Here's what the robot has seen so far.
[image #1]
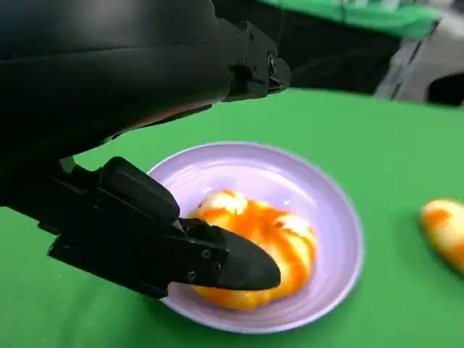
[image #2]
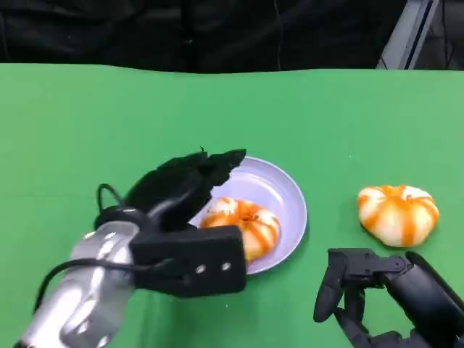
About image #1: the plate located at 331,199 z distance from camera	29.8cm.
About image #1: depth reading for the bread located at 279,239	22.3cm.
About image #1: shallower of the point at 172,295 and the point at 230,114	The point at 172,295.
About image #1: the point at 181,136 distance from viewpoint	38.3cm.
